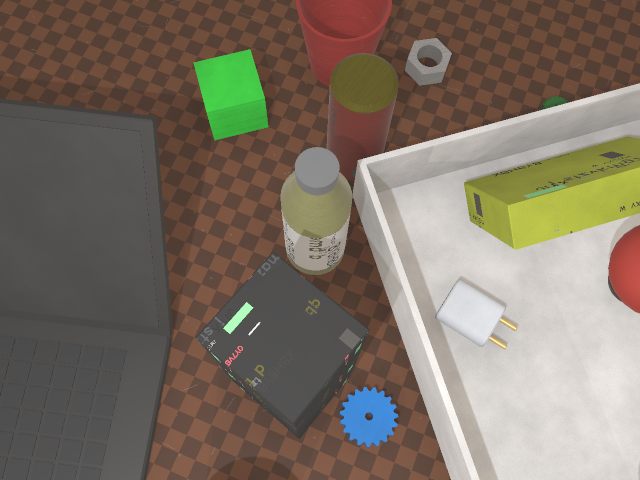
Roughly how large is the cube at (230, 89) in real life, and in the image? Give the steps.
Actual size ≈ 7.2 cm
Edge pixels: (222, 56), (242, 132)
Size in pixels = sqrt((242 - 222)^2 + (132 - 56)^2) = 79 px
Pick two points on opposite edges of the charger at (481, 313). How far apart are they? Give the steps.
Actual size ≈ 4.0 cm
Edge pixels: (467, 337), (491, 298)
Size in pixels = sqrt((491 - 467)^2 + (337 - 298)^2) = 46 px
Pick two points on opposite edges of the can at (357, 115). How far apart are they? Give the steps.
Actual size ≈ 5.0 cm
Edge pixels: (328, 111), (390, 121)
Size in pixels = sqrt((390 - 328)^2 + (121 - 111)^2) = 63 px
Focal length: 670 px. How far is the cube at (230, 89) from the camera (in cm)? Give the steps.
Distance from the camera = focal length * actual size / size in pixels = 670 * 7.2 / 79 = 61.1 cm
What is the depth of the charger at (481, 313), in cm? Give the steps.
Distance from the camera = focal length * actual size / size in pixels = 670 * 4.0 / 46 = 58.3 cm
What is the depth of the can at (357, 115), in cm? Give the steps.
Distance from the camera = focal length * actual size / size in pixels = 670 * 5.0 / 63 = 53.2 cm
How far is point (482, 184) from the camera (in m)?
0.58
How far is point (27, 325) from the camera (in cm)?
57.0
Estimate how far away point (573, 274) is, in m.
0.60
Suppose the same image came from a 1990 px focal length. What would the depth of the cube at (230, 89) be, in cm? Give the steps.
Distance from the camera = focal length * actual size / size in pixels = 1990 * 7.2 / 79 = 181.4 cm
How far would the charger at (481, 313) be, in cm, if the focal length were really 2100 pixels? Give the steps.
Distance from the camera = focal length * actual size / size in pixels = 2100 * 4.0 / 46 = 182.6 cm
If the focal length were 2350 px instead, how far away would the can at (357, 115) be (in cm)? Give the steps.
Distance from the camera = focal length * actual size / size in pixels = 2350 * 5.0 / 63 = 186.5 cm
